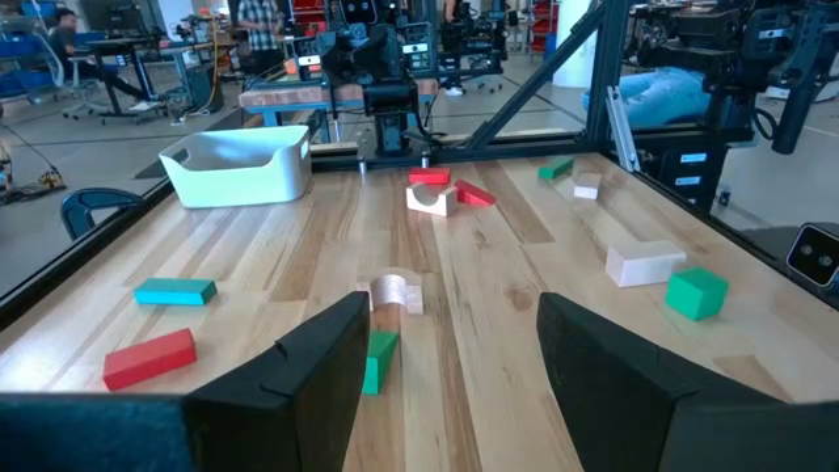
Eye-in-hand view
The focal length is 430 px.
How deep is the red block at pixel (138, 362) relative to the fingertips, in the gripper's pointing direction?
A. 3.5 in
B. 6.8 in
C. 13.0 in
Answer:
B
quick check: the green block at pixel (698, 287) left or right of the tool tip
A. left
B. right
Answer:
B
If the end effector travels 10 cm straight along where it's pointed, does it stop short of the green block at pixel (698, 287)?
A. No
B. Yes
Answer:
B
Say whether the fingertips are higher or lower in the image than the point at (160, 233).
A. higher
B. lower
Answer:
B
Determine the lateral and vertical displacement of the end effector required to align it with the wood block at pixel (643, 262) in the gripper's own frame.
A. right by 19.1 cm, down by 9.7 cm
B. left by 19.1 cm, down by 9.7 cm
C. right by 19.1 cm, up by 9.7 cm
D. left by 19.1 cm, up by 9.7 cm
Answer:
A
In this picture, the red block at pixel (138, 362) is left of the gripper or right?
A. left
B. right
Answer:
A
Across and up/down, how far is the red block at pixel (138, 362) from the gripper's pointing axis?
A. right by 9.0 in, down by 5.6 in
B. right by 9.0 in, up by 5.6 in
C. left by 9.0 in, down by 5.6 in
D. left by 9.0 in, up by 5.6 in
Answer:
C
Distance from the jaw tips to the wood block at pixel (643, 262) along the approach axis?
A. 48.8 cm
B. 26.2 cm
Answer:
B
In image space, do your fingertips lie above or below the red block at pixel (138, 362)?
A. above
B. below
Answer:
A
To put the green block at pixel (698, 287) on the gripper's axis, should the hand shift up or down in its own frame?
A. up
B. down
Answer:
B
